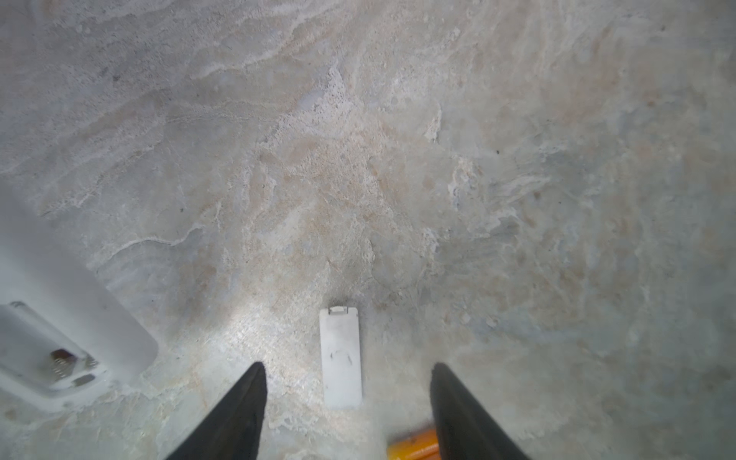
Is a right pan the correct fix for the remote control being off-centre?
no
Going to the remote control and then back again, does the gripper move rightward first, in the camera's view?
no
